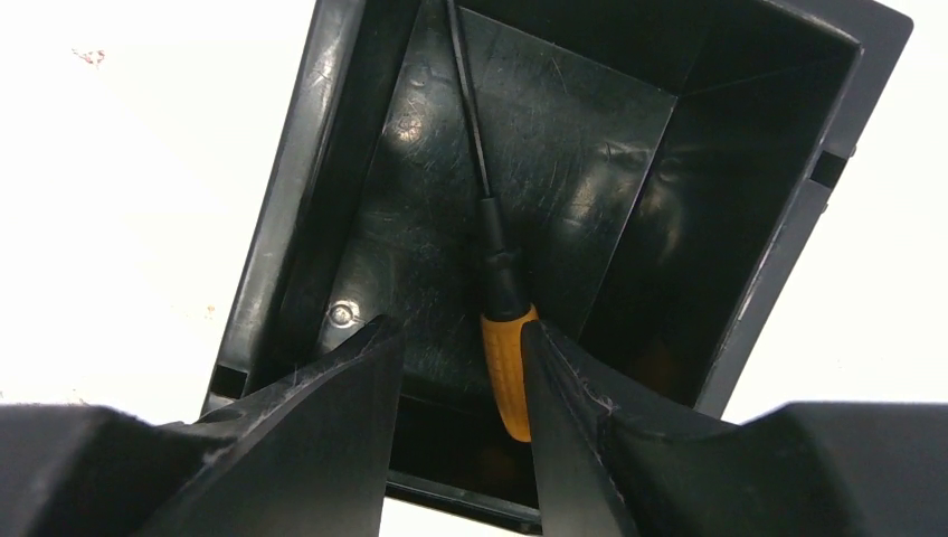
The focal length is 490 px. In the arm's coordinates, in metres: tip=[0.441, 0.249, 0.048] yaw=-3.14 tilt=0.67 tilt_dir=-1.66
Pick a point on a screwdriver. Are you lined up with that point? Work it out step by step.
Screwdriver: at (508, 312)
Going straight down, the gripper lands at: (454, 296)
Offset right in the image ≈ 0.017 m
Offset up in the image ≈ 0.000 m
Image right, in the arm's axes = (cos(yaw), sin(yaw)) = (cos(-3.14), sin(-3.14)) = (-1.000, -0.002)
Image up, in the arm's axes = (-sin(yaw), cos(yaw)) = (0.002, -1.000)
Move = offset right × image right + offset up × image up = 0.017 × (-1.000, -0.002) + 0.000 × (0.002, -1.000) = (-0.017, 0.000) m
Goal = tip + move = (0.441, 0.249) + (-0.017, 0.000) = (0.424, 0.249) m
Length of the move = √((-0.017)² + 0.000²) = 0.017 m
Lined up (within 0.02 m)? 0.017 < 0.02, so yes
